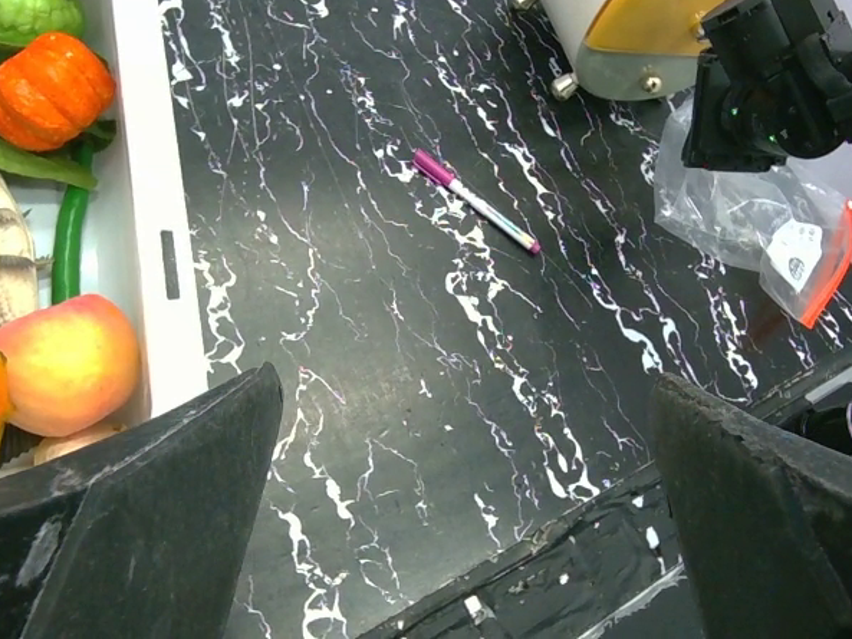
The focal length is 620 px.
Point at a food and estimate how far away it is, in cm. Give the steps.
Position in the image: (68, 345)
Edges: (50, 307), (89, 426)
Size in the image = sqrt((89 - 50)^2 + (426 - 307)^2) = 125 px
Real size: about 6.5 cm
Depth = focal length * real size / size in the image = 620 * 6.5 / 125 = 32.2 cm
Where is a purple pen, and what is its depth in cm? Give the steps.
Position in the image: (433, 168)
Edges: (413, 154), (537, 252)
Size in the image = sqrt((537 - 413)^2 + (252 - 154)^2) = 158 px
Real size: about 14.2 cm
Depth = focal length * real size / size in the image = 620 * 14.2 / 158 = 55.7 cm
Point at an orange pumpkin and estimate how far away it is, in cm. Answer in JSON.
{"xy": [43, 96], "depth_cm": 36.2}
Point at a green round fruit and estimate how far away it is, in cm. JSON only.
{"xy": [17, 3], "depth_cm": 39.8}
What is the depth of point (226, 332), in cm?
43.5
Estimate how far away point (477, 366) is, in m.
0.50
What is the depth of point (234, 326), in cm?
43.9
